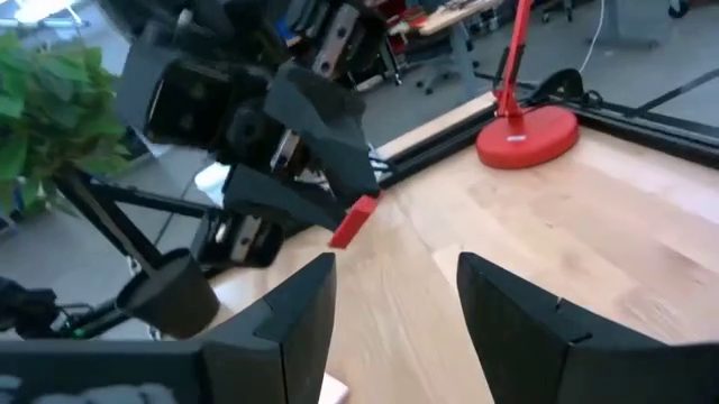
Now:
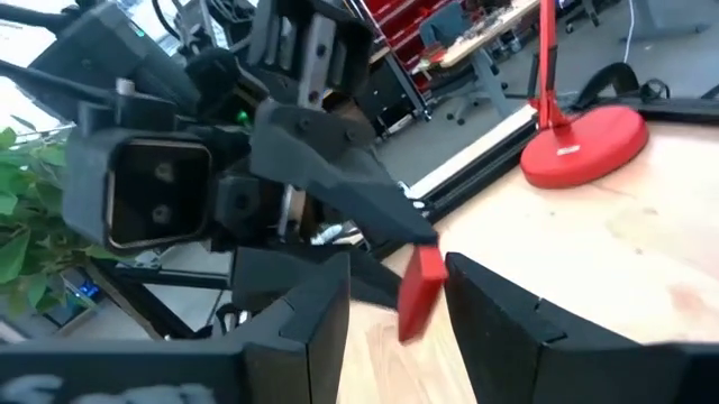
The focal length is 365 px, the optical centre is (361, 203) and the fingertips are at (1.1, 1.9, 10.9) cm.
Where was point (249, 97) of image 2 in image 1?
[268, 43]
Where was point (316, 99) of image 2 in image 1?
[326, 68]
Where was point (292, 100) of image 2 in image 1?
[308, 65]
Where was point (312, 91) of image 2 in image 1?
[325, 61]
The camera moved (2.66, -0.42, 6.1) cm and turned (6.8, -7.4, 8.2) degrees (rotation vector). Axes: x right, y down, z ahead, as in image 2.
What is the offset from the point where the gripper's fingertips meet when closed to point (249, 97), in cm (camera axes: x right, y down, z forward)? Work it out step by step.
Same point in image 1: (268, 43)
Lens distortion: small
Without the rotation = (268, 43) rotated by (-6.8, 7.4, -8.2) degrees = (302, 106)
Shift in x = 302 - 249 = 53 px
Pixels from centre = 302 - 361 = -59 px
Depth = (focal length * move right - pixels from centre * move ahead) / shift = (365 * 2.66 - (-59) * 6.1) / 53 = (970.9 - (-359.9)) / 53 = 1330.8 / 53 = 25.1 cm
Right of the camera = (x - centre x) * depth / focal length = (249 - 361) * 25.1 / 365 = -7.7 cm
Down from the camera = (y - centre y) * depth / focal length = (97 - 203) * 25.1 / 365 = -7.3 cm
From the fingertips = (right, down, depth) - fingertips = (-7.7, -7.3, 25.1) - (1.1, 1.9, 10.9) = (-8.8, -9.2, 14.2) cm
Between the fingers? no
